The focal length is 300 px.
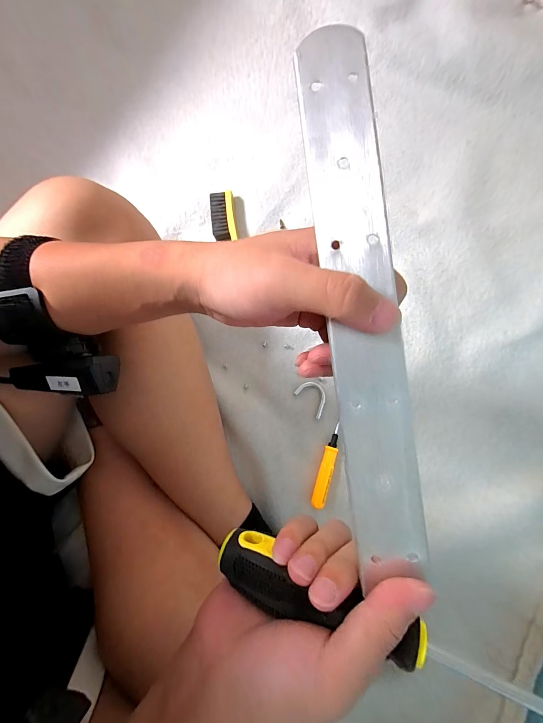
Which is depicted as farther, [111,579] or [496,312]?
[496,312]

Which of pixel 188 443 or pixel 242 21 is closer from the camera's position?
pixel 188 443

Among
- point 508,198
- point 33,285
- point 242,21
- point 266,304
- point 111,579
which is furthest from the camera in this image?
point 242,21

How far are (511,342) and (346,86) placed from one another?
0.363 meters

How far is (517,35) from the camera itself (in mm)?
446

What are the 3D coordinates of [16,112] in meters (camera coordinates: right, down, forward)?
(-0.340, -0.332, 0.403)

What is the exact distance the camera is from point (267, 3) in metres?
0.473

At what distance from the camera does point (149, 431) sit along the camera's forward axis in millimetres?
283

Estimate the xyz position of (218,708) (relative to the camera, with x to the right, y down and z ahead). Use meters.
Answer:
(-0.023, 0.151, 0.131)

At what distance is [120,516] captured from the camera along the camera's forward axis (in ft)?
0.914

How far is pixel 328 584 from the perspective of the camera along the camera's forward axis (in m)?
0.142

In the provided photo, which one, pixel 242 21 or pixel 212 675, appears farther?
pixel 242 21

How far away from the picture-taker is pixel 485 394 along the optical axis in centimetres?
36.4

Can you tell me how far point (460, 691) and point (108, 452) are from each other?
1.348ft

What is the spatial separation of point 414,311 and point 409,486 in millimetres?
296

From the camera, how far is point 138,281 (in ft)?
0.601

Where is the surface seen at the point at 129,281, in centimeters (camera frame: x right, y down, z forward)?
(-8.6, -4.9, 18.4)

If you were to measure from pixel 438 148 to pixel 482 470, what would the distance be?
454mm

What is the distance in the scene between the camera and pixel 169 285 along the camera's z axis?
177 mm

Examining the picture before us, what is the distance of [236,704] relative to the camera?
0.128 meters

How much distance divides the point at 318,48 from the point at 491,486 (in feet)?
1.332

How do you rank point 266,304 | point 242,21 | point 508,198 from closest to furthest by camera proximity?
point 266,304 < point 508,198 < point 242,21

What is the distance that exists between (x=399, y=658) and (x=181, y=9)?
2.556 ft
